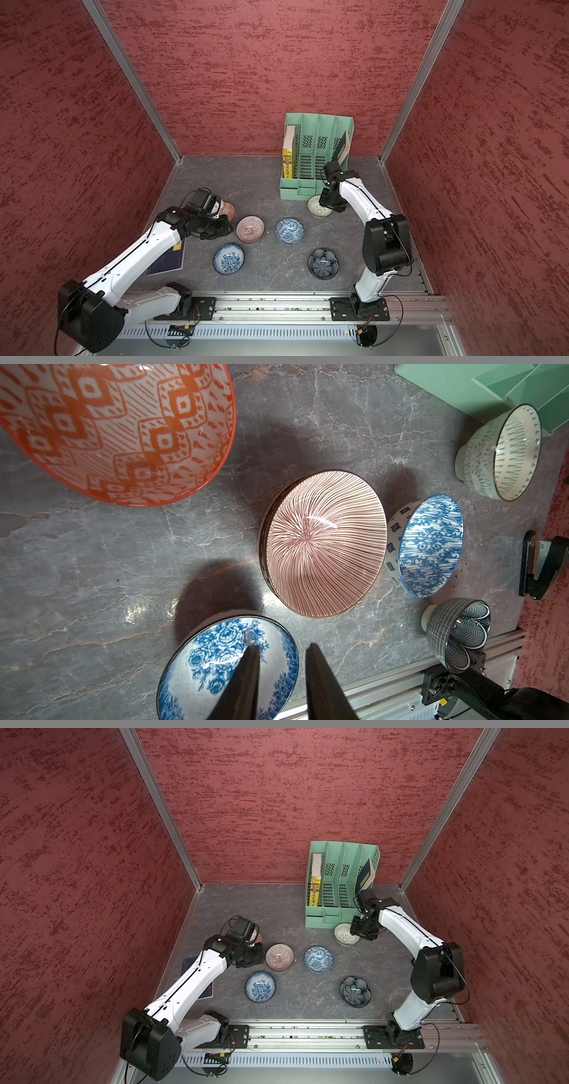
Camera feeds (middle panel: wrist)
From the wrist camera view, how far is the blue-white floral ceramic bowl at 215,651 from the fingertips? Report lengths in m.

0.142 m

